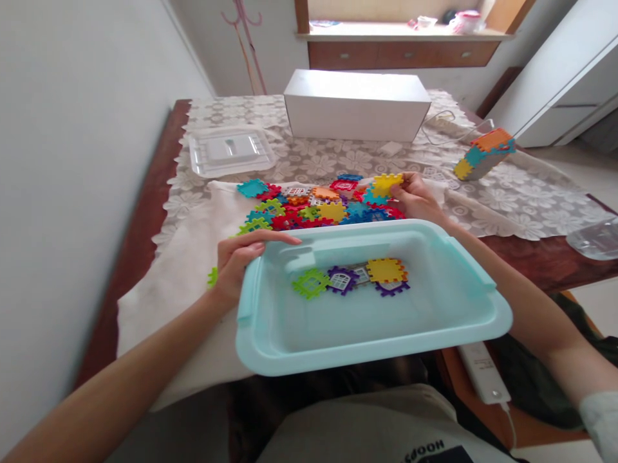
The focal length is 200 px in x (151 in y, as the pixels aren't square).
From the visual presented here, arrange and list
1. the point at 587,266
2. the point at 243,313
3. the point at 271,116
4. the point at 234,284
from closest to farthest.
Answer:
the point at 243,313
the point at 234,284
the point at 587,266
the point at 271,116

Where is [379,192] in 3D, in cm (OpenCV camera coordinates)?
(11.9, -8.7, 32.6)

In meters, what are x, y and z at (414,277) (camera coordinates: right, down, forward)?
(0.166, 0.096, 0.299)

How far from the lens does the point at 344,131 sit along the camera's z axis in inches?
21.52

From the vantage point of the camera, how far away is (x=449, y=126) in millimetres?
554

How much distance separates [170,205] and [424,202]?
1.582 ft

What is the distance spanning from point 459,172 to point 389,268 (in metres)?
0.378

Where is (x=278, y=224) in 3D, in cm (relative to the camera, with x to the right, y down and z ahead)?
(-5.0, -1.8, 37.7)

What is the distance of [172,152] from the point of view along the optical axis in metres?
0.567

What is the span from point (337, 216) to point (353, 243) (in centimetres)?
10.0

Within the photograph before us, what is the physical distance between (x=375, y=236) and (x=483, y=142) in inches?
14.44

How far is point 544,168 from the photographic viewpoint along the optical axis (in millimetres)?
436

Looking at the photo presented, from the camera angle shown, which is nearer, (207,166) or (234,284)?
(234,284)

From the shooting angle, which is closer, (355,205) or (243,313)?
(243,313)

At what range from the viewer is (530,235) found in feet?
1.137

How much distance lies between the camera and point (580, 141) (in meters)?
1.685

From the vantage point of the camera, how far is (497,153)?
0.351 m

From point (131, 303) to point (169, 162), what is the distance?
420mm

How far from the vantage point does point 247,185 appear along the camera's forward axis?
0.434 metres

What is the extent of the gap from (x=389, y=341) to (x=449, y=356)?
55.6 cm

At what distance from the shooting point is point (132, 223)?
1.494 ft

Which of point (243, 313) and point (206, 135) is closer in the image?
point (243, 313)

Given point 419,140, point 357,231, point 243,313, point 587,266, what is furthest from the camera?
point 419,140
